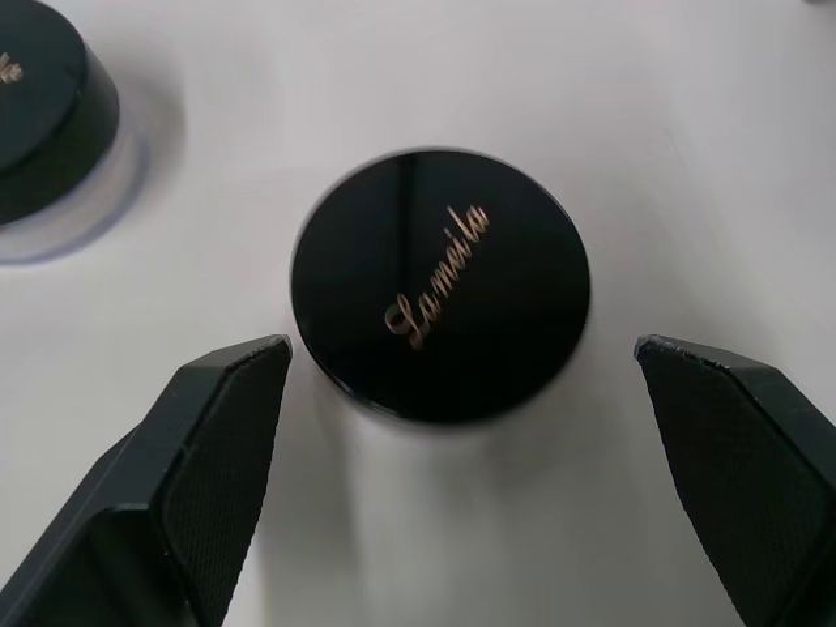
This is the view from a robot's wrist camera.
Looking at this photo, what's the depth of the black-lidded compact near (439, 281)? -> 9.3cm
width of the black-lidded compact near (439, 281)? -> 5.4cm
